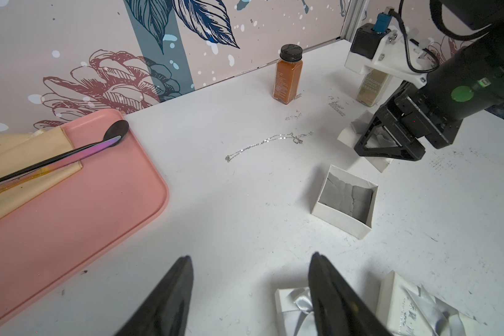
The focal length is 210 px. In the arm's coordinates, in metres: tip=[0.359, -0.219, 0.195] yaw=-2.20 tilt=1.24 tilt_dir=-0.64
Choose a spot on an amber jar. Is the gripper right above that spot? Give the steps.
Amber jar: pixel (289, 64)
Where the gripper would land: (246, 320)
Gap right in the picture ≈ 0.080 m
Gap up in the picture ≈ 0.356 m
Picture right, in the arm's axes = (cos(yaw), sin(yaw)) = (cos(-2.20), sin(-2.20)) = (-0.589, -0.808)
Picture up, in the arm's axes = (-sin(yaw), cos(yaw)) = (0.808, -0.589)
Move = gap right × picture right + gap up × picture up = 0.080 × (-0.589, -0.808) + 0.356 × (0.808, -0.589) = (0.241, -0.274) m
Target = tip + move = (0.359, -0.219) + (0.241, -0.274) = (0.600, -0.493) m
Distance to move = √(0.241² + (-0.274)²) = 0.365 m
Lined up (within 0.02 m)? 0.365 ≥ 0.02, so no
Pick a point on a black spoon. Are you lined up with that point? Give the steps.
Black spoon: pixel (118, 129)
Where the gripper would land: (246, 320)
Gap right in the picture ≈ -0.233 m
Gap up in the picture ≈ 0.254 m
Picture right, in the arm's axes = (cos(yaw), sin(yaw)) = (cos(-2.20), sin(-2.20)) = (-0.589, -0.808)
Picture up, in the arm's axes = (-sin(yaw), cos(yaw)) = (0.808, -0.589)
Move = gap right × picture right + gap up × picture up = -0.233 × (-0.589, -0.808) + 0.254 × (0.808, -0.589) = (0.342, 0.039) m
Target = tip + move = (0.359, -0.219) + (0.342, 0.039) = (0.701, -0.180) m
Distance to move = √(0.342² + 0.039²) = 0.344 m
Lined up (within 0.02 m)? 0.344 ≥ 0.02, so no
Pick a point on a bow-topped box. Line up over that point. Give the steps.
Bow-topped box: pixel (411, 312)
Where the gripper would land: (246, 320)
Gap right in the picture ≈ 0.161 m
Gap up in the picture ≈ 0.001 m
Picture right, in the arm's axes = (cos(yaw), sin(yaw)) = (cos(-2.20), sin(-2.20)) = (-0.589, -0.808)
Picture up, in the arm's axes = (-sin(yaw), cos(yaw)) = (0.808, -0.589)
Move = gap right × picture right + gap up × picture up = 0.161 × (-0.589, -0.808) + 0.001 × (0.808, -0.589) = (-0.094, -0.131) m
Target = tip + move = (0.359, -0.219) + (-0.094, -0.131) = (0.265, -0.350) m
Distance to move = √((-0.094)² + (-0.131)²) = 0.161 m
Lined up before the move (within 0.02 m)? 0.161 ≥ 0.02, so no
